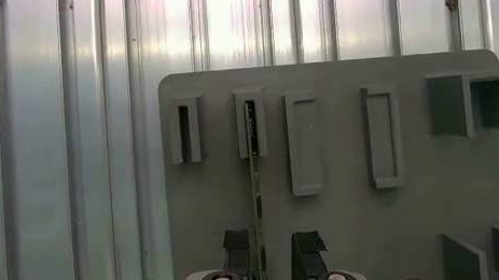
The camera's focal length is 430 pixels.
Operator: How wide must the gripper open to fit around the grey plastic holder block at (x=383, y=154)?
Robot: Something like 2 cm.
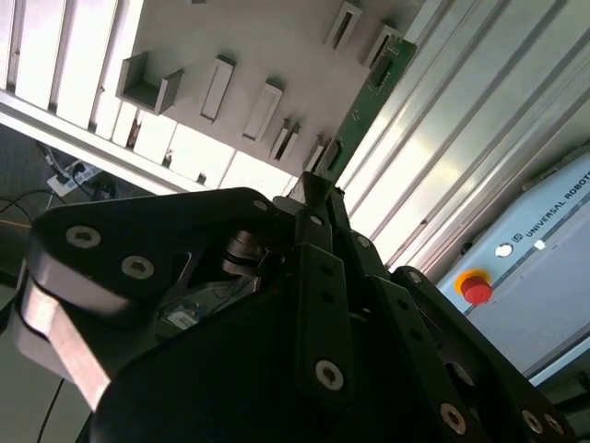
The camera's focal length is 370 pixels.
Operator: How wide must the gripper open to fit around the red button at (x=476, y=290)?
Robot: Something like 3 cm.
